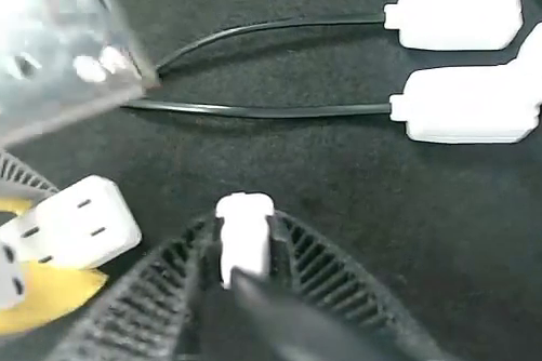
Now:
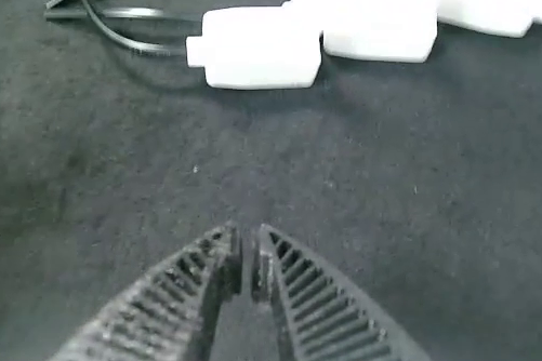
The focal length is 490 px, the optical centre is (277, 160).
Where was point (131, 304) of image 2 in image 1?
on the gripper
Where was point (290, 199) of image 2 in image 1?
hidden
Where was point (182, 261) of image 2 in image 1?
on the gripper
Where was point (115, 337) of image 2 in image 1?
on the gripper
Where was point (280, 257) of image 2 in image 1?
on the gripper
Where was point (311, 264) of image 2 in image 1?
on the gripper
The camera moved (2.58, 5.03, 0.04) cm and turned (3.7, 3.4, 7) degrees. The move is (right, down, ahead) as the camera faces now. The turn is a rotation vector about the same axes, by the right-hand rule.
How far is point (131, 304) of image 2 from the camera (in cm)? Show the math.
In image 1: it moves with the camera, so can't triangulate
Estimated depth ≈ 9.5 cm
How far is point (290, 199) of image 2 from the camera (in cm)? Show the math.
In image 1: hidden, so can't triangulate
Estimated depth ≈ 19.4 cm
